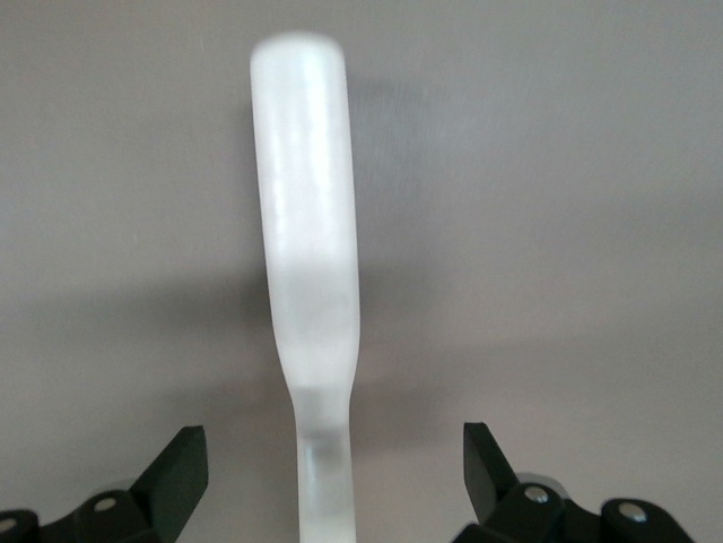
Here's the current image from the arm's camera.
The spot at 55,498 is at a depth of 9.4 in.
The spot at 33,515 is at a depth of 3.9 in.
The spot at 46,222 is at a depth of 8.5 in.
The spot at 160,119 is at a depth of 8.3 in.
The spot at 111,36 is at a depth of 8.1 in.
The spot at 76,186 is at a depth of 8.4 in.
